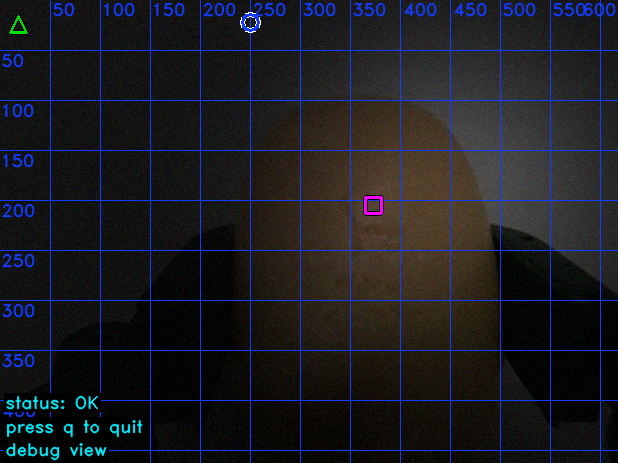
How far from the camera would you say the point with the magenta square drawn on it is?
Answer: about 8 centimetres
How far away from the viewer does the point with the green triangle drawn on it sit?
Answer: about 13 centimetres
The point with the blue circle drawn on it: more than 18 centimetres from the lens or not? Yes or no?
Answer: no
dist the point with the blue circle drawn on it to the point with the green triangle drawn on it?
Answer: about 7 centimetres
